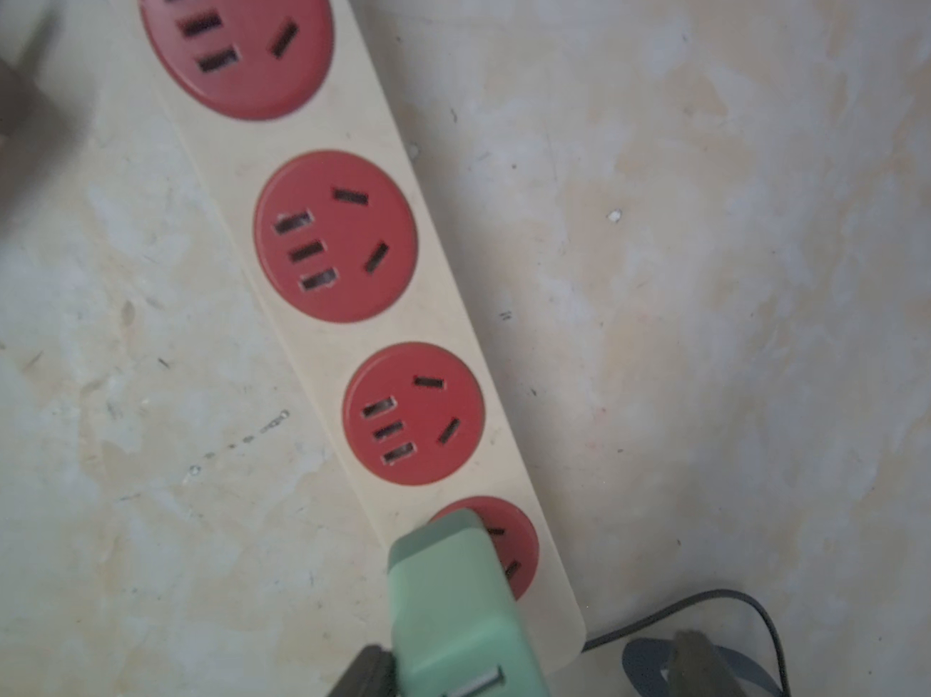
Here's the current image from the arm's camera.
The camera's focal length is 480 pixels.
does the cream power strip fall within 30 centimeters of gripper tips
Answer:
Yep
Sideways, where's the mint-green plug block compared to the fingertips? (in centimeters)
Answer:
Roughly 1.0 centimeters left for the mint-green plug block.
